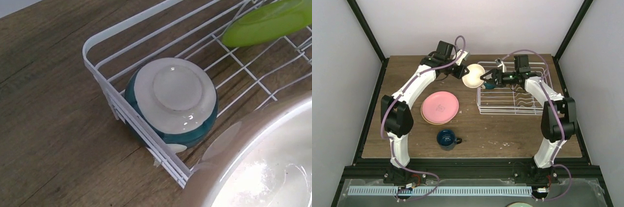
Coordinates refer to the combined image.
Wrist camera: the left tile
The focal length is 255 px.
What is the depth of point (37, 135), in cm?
29.7
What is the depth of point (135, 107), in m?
0.268
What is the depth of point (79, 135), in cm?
30.9
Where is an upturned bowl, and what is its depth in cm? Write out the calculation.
Position in the image: (173, 103)
Opposite edges: (145, 64), (207, 132)
Size in the image = sqrt((207 - 145)**2 + (132 - 64)**2) = 92 px
True size ~ 10.3 cm
Distance from the camera = focal length * true size / size in the image = 255 * 10.3 / 92 = 28.5 cm
